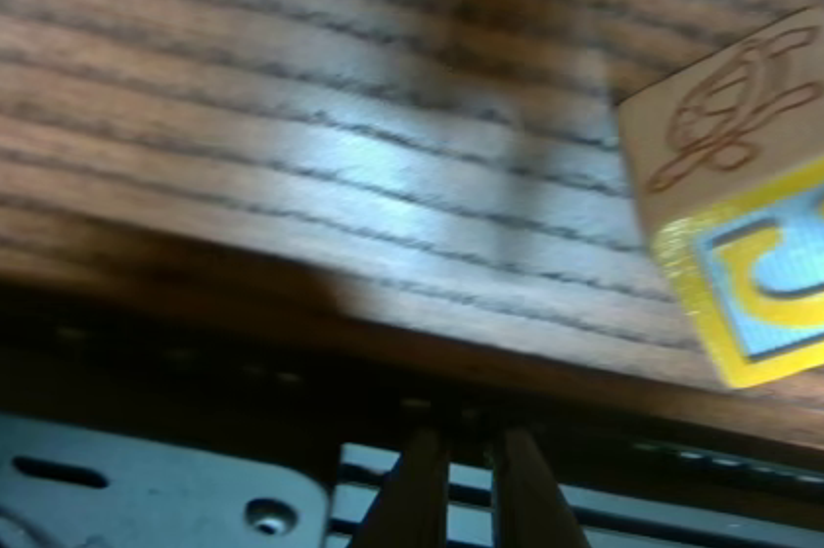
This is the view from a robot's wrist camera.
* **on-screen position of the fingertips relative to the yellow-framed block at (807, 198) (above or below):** below
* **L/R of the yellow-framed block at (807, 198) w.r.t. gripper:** right
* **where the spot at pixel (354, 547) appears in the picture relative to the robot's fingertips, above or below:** below
